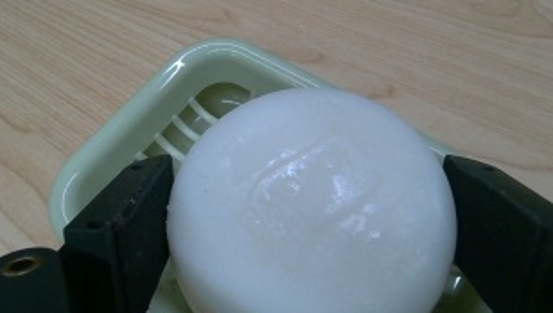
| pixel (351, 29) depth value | 0.176 m. |
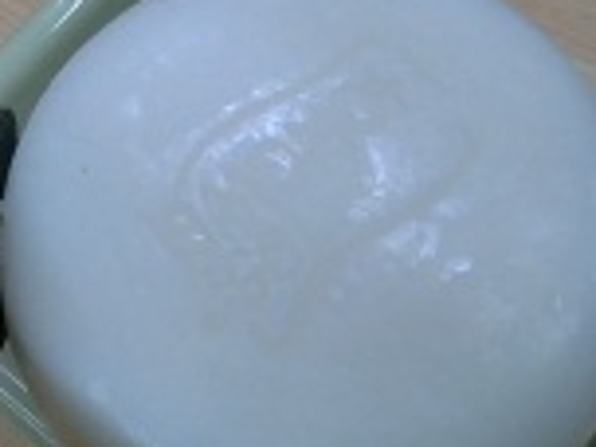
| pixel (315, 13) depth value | 0.078 m. |
